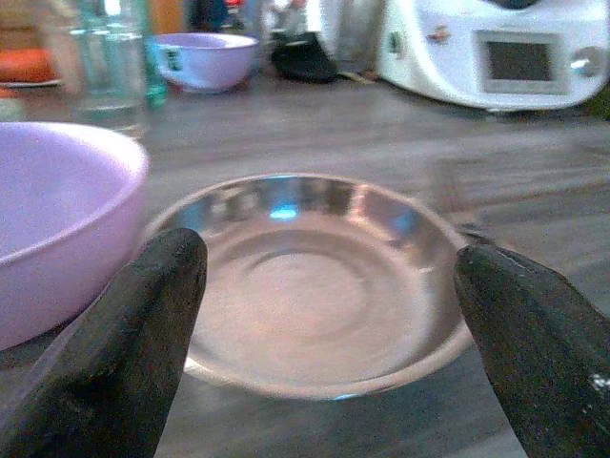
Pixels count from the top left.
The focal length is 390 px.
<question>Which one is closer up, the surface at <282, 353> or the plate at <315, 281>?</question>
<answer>the surface at <282, 353></answer>
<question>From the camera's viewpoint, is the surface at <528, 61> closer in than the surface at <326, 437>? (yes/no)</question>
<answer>no</answer>
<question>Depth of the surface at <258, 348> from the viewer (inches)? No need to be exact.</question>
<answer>approx. 6 in</answer>
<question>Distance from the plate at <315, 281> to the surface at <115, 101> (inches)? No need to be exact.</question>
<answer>approx. 11 in</answer>
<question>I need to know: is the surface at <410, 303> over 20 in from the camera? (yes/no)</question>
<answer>no</answer>
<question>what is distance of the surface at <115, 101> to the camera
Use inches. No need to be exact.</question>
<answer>approx. 14 in</answer>
